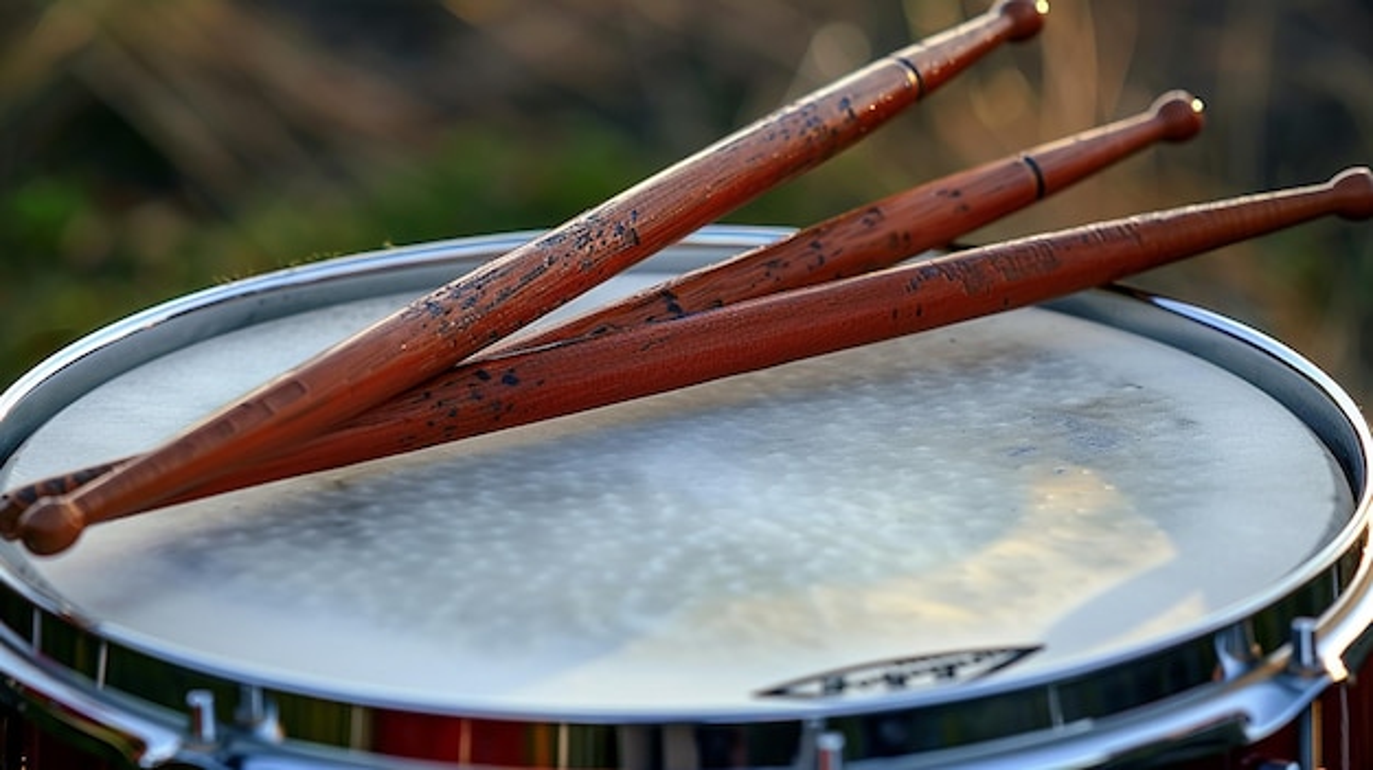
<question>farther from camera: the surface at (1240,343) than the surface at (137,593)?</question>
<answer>Yes.</answer>
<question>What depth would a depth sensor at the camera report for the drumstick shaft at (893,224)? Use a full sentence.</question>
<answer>Measured from the camera, the drumstick shaft at (893,224) is 851 mm away.</answer>
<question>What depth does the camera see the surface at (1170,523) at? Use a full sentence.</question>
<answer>Seen from the camera, the surface at (1170,523) lies at a depth of 726 mm.</answer>
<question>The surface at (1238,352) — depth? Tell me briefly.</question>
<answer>The camera depth at the surface at (1238,352) is 831 mm.</answer>
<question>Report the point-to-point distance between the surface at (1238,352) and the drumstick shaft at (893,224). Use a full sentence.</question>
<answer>The actual distance between the surface at (1238,352) and the drumstick shaft at (893,224) is close to 102 mm.</answer>
